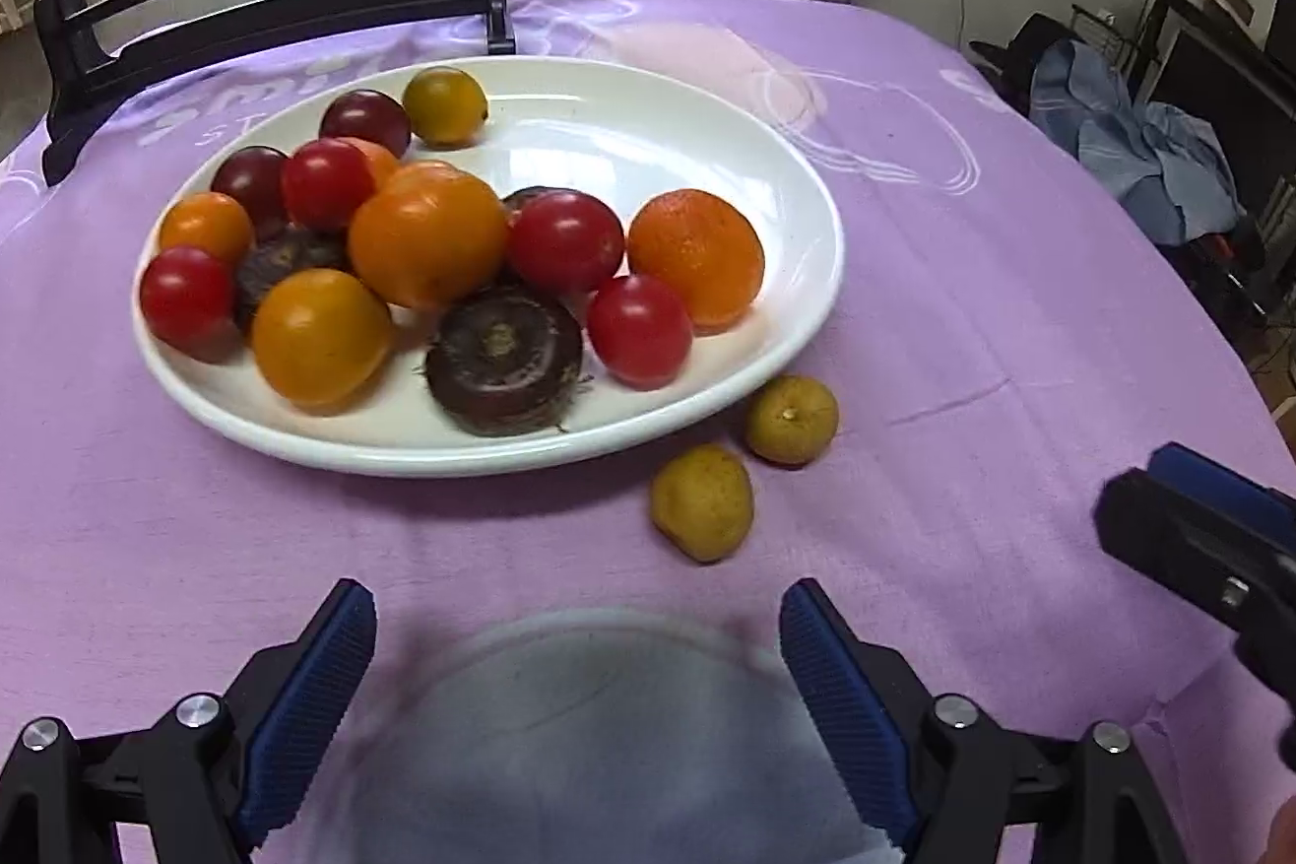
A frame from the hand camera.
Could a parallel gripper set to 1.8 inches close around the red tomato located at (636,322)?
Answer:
Yes
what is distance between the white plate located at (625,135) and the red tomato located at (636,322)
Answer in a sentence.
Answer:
Measured in 3D, the distance from the white plate located at (625,135) to the red tomato located at (636,322) is 6.1 inches.
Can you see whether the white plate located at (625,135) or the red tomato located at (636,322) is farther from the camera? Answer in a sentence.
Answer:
In terms of distance to the camera, between the white plate located at (625,135) and the red tomato located at (636,322) the larger belongs to the white plate.
